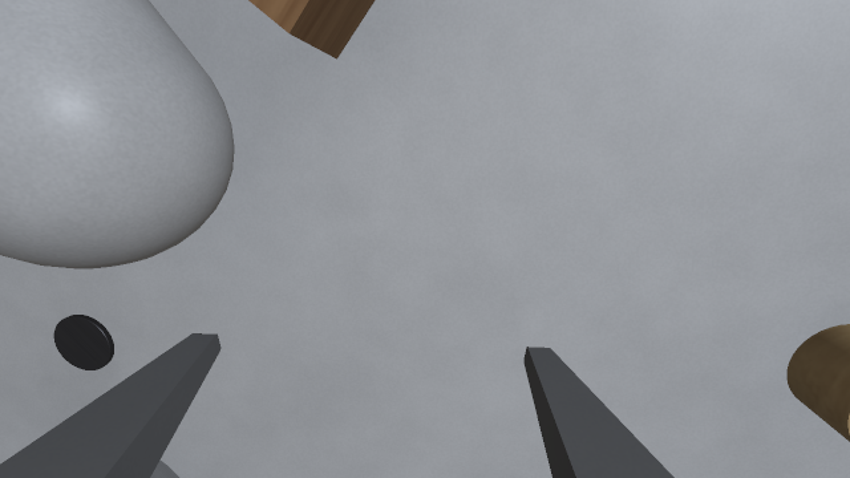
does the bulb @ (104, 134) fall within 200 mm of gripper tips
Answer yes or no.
yes
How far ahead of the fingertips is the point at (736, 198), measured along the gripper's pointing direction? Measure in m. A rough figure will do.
0.02 m
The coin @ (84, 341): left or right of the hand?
left
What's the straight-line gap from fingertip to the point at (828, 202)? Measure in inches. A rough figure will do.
5 in
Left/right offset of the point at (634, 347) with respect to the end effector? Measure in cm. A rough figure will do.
right by 8 cm
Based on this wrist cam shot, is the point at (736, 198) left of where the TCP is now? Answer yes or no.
no
